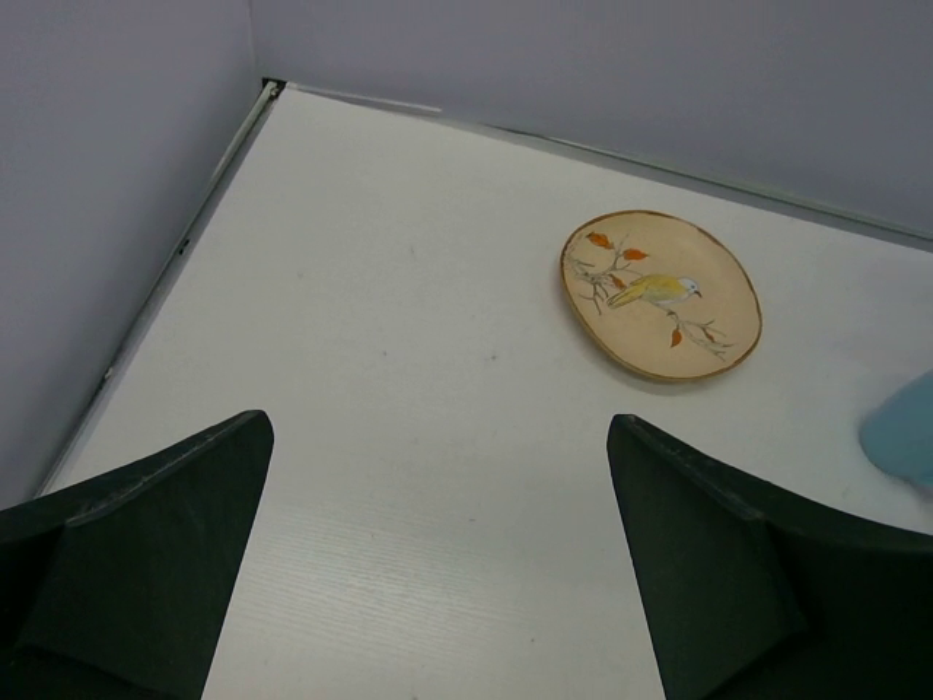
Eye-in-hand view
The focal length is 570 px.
Q: Does the plate @ (659, 292) measure less than 0.1 m from side to side?
A: No
